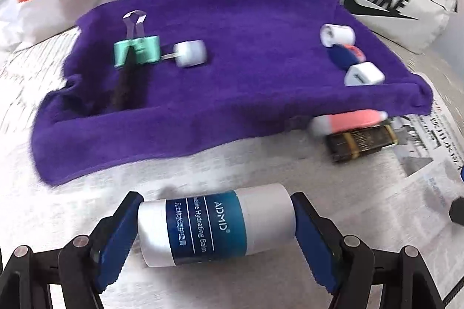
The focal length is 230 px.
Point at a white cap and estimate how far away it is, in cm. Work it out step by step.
Location: (191, 54)
Edge pixels: (172, 56), (207, 51)
Apparent size = √((207 − 172)² + (56 − 51)²) = 35 px
Real size ≈ 3.1 cm
Depth = focal length × real size ÷ apparent size = 230 × 3.1 ÷ 35 = 20.4 cm
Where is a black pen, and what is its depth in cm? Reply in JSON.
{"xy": [125, 86], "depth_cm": 15.9}
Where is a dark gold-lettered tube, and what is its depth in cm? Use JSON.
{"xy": [362, 141], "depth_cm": 15.5}
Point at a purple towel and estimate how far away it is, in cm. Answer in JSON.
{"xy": [238, 86], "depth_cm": 19.0}
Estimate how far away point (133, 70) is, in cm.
18.4
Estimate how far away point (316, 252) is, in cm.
7.6
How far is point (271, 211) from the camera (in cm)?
9.9
